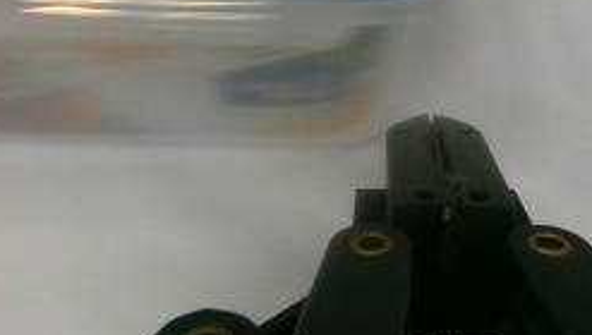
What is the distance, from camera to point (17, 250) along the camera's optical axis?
5.35 inches

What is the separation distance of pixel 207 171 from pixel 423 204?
0.079m

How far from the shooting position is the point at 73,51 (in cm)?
16.1

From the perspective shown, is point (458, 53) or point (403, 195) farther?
point (458, 53)

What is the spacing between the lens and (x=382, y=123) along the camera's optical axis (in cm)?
14.5

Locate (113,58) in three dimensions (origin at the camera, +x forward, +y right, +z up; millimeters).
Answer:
(162, -53, 33)

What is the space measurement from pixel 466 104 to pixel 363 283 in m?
0.101

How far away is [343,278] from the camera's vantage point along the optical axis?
65mm

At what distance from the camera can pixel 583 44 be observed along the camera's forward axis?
0.521ft

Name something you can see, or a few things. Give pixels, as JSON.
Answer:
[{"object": "box wall", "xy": [145, 32]}]

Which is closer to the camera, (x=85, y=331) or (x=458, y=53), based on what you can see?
(x=85, y=331)

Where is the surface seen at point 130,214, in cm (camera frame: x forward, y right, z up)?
(13.9, -4.0, -1.1)

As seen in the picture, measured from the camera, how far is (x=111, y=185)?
0.143 meters

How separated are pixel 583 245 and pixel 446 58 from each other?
0.102 m

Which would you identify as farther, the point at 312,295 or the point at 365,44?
the point at 365,44

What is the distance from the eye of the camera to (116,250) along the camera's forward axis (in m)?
0.135

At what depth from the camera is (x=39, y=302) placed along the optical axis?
130mm

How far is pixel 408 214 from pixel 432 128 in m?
0.031
